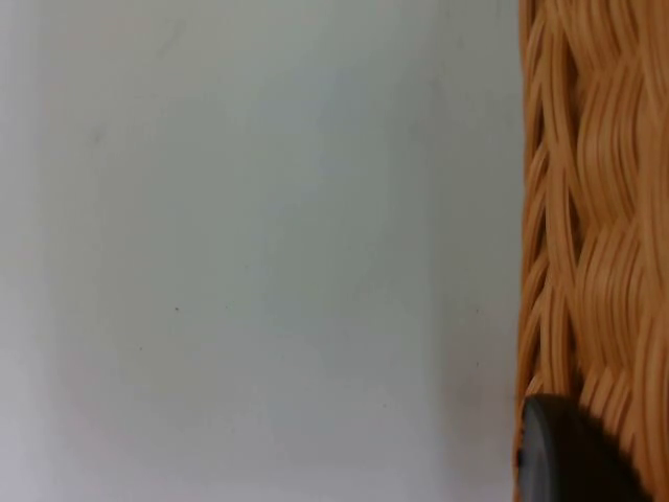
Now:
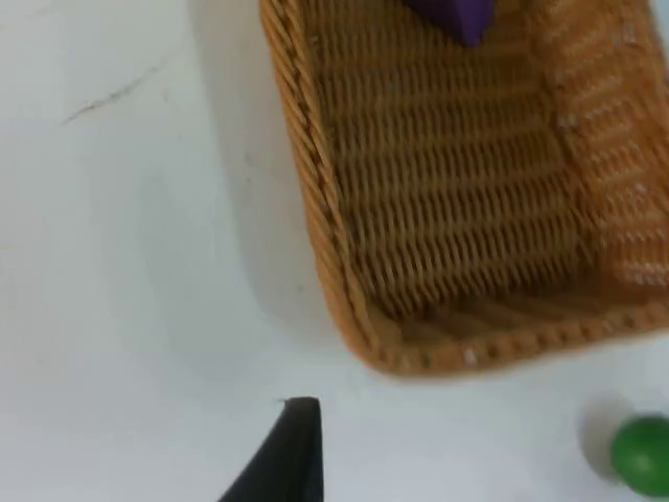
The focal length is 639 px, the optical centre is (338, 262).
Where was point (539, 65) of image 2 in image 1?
out of view
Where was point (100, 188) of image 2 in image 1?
out of view
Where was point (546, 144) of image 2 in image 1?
out of view
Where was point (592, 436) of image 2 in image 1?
out of view
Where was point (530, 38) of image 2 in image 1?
out of view
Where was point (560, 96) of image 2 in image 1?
out of view
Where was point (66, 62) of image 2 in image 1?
out of view
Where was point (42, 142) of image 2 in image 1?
out of view
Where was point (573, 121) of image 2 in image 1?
out of view
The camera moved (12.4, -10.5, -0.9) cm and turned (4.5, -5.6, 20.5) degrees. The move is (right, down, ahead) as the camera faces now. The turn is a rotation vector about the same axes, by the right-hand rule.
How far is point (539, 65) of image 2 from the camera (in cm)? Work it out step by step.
Same point in image 1: out of view, so can't triangulate
Depth by eye ≈ 38.8 cm
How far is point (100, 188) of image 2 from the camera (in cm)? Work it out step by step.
Same point in image 1: out of view, so can't triangulate
Depth by eye ≈ 31.4 cm
